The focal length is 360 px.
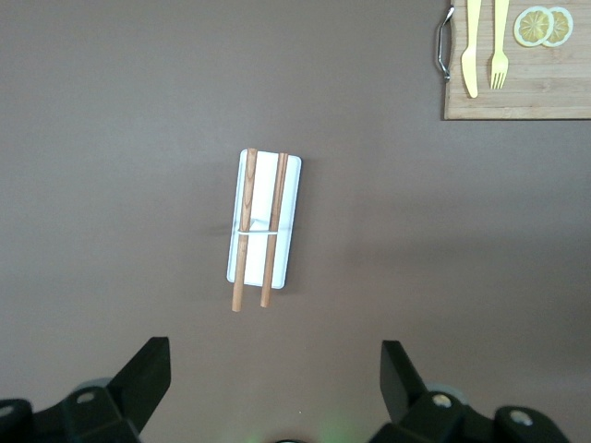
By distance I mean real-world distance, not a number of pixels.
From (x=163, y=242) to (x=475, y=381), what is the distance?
649 millimetres

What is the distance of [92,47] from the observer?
59.6cm

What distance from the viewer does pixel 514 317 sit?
0.667m

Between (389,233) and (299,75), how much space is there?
31.6 cm

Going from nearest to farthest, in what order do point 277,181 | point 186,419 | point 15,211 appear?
point 277,181, point 15,211, point 186,419

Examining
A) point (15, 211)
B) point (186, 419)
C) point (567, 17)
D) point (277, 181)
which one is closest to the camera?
point (277, 181)

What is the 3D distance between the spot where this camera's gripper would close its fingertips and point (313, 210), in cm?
48.4

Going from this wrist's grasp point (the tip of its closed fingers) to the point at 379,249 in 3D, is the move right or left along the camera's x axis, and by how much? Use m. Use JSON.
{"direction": "right", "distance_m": 0.156}

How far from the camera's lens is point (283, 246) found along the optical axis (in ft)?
2.033

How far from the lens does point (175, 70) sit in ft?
1.973

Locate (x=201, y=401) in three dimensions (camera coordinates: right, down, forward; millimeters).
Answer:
(-191, 349, 704)

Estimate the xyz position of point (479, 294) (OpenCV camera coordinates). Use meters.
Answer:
(0.337, 0.129, 0.661)

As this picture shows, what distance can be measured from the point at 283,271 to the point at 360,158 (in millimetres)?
241

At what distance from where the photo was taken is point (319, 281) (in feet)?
2.165

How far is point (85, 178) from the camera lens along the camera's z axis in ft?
2.075

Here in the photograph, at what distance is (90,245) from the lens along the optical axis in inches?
25.69

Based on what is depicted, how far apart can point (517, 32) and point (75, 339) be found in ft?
3.126

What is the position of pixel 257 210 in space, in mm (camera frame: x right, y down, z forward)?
(-63, -22, 546)

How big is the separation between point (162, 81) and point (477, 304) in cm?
69.1

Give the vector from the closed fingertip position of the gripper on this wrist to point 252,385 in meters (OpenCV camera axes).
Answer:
(-0.079, 0.250, 0.532)

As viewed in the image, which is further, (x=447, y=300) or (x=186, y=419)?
(x=186, y=419)

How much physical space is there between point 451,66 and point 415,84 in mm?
61

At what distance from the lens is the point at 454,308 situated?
66.5cm

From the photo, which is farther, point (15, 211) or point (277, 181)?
point (15, 211)

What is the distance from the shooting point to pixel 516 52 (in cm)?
57.8

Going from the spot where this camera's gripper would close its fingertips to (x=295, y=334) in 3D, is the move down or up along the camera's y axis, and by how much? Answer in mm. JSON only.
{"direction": "down", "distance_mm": 145}

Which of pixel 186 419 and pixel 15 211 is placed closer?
pixel 15 211
